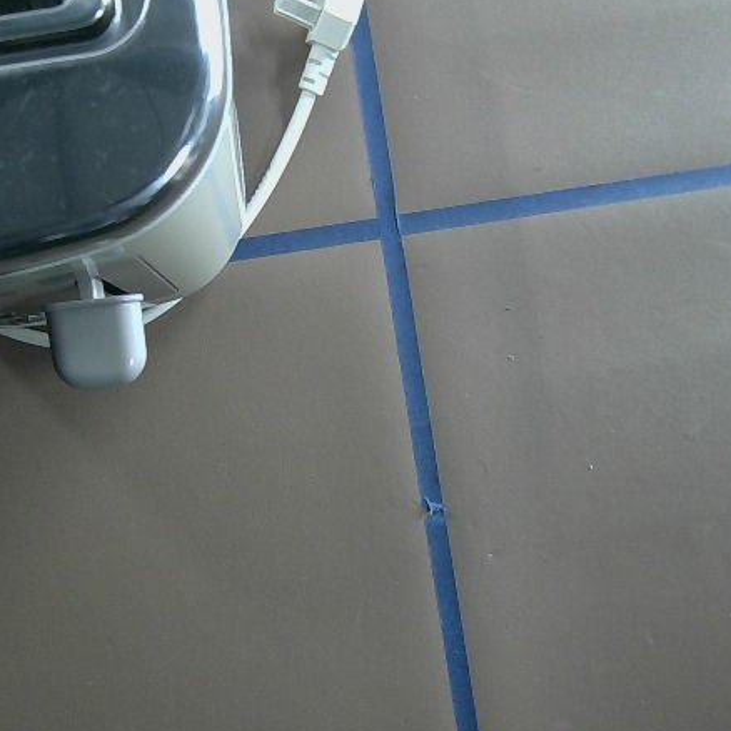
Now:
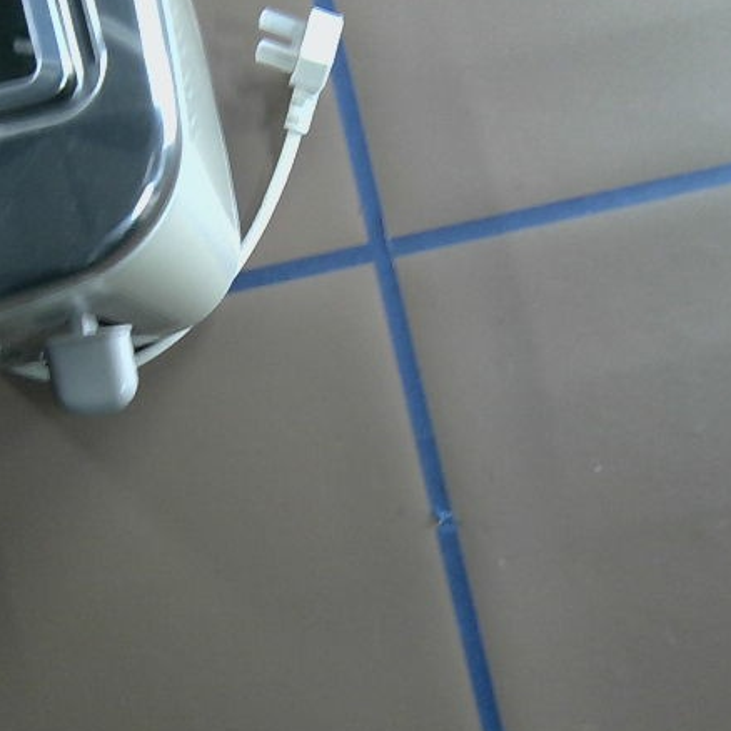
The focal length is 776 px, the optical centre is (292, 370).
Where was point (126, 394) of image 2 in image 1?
[134, 368]
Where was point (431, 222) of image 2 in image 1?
[443, 201]
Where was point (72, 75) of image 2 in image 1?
[110, 5]
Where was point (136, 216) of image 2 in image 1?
[170, 174]
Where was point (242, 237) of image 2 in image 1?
[247, 203]
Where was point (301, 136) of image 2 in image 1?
[315, 97]
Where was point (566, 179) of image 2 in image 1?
[584, 166]
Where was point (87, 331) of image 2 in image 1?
[95, 297]
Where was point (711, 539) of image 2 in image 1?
[699, 542]
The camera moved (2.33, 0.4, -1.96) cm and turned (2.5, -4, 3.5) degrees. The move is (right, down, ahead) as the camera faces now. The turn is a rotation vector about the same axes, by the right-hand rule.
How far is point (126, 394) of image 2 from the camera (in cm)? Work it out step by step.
Same point in image 1: (134, 368)
Lens distortion: small
Without the rotation = (134, 368) rotated by (-2.5, 4, -3.5) degrees = (191, 410)
Disparity in x = 191 - 126 = 65 px
Pixels from centre = 191 - 292 = -101 px
Depth = (focal length * move right - pixels from centre * move ahead) / disparity = (776 * 2.33 - (-101) * (-1.96)) / 65 = (1808.08 - 197.96) / 65 = 1610.12 / 65 = 24.8 cm
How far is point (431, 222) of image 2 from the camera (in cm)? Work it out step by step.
Same point in image 1: (443, 201)
Lens distortion: small
Without the rotation = (443, 201) rotated by (-2.5, 4, -3.5) degrees = (489, 223)
Disparity in x = 489 - 431 = 58 px
Pixels from centre = 489 - 292 = 197 px
Depth = (focal length * move right - pixels from centre * move ahead) / disparity = (776 * 2.33 - 197 * (-1.96)) / 58 = (1808.08 - (-386.12)) / 58 = 2194.2 / 58 = 37.8 cm
